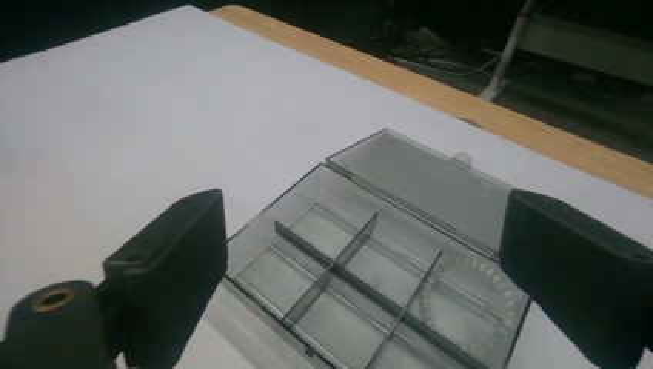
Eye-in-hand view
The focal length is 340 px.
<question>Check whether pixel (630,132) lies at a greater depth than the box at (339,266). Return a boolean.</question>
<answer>True</answer>
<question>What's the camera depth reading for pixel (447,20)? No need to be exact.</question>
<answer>179 centimetres</answer>
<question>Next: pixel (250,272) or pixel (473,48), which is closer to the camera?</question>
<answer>Pixel (250,272)</answer>
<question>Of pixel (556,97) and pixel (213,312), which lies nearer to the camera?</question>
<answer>Pixel (213,312)</answer>
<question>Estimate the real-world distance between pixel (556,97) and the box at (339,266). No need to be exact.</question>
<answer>204 centimetres</answer>
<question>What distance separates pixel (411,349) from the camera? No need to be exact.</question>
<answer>22 centimetres</answer>
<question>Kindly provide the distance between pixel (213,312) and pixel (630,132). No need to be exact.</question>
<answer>209 centimetres</answer>
